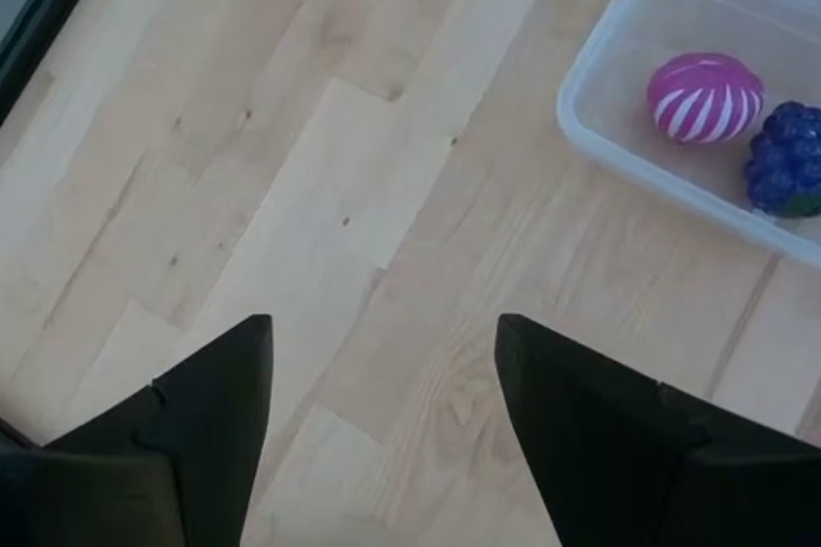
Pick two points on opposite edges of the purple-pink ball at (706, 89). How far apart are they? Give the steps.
Actual size ~ 4.8 cm
Opposite edges: (706, 53), (706, 142)
Size in the image = 142 - 53 = 89 px
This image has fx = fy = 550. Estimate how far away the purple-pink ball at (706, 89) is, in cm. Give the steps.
Depth = focal length * actual size / size in the image = 550 * 4.8 / 89 = 29.7 cm
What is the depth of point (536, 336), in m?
0.092
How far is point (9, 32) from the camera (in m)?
0.389
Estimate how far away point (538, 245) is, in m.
0.326
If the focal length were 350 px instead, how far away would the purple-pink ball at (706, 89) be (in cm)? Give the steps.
Depth = focal length * actual size / size in the image = 350 * 4.8 / 89 = 18.9 cm
